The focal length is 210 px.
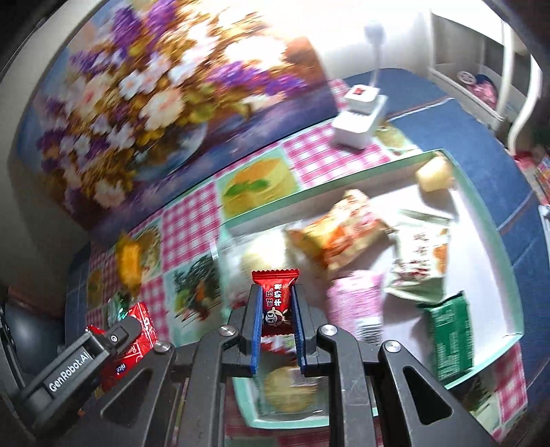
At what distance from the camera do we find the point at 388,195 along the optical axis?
21.0 centimetres

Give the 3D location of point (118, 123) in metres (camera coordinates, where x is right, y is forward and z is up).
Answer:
(-0.249, 0.232, 0.179)

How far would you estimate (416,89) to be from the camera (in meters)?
0.257

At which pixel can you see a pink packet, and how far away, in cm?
(358, 303), 15.0 cm

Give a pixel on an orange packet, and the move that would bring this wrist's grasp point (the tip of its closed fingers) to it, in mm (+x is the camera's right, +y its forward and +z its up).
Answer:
(339, 234), offset (53, 41, 38)

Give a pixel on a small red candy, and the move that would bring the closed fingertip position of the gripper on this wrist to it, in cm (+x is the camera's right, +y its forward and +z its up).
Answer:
(276, 299), offset (0.0, -1.8, 0.2)

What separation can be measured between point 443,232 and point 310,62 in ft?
0.923

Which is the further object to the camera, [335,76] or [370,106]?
[335,76]

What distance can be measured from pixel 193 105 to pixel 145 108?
0.255 ft

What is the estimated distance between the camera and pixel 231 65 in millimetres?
217

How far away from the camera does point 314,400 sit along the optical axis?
143mm

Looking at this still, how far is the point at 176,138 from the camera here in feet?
0.917

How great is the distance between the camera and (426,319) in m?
0.148

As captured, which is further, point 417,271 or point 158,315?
point 158,315

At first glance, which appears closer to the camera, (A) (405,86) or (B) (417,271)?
(B) (417,271)

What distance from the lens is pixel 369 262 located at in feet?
0.632

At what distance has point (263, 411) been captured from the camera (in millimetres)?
158

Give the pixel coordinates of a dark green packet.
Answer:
(450, 330)

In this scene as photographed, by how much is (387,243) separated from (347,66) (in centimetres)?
37.9

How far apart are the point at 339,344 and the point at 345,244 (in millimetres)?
113

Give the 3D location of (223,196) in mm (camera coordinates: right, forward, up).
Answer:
(-77, 308, 60)
